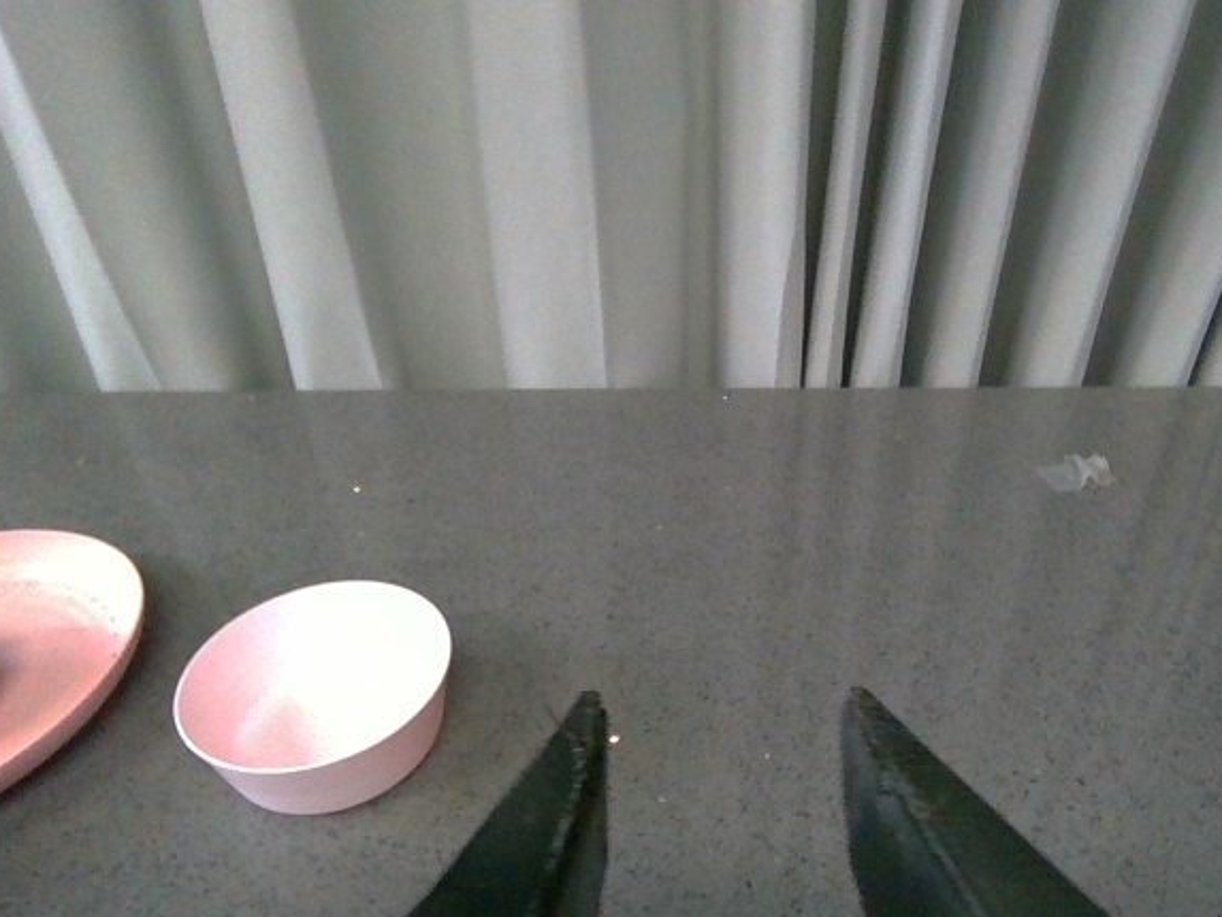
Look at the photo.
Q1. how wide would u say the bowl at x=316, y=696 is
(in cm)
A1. About 11.8 centimetres

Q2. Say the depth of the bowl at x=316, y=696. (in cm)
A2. About 41.7 centimetres

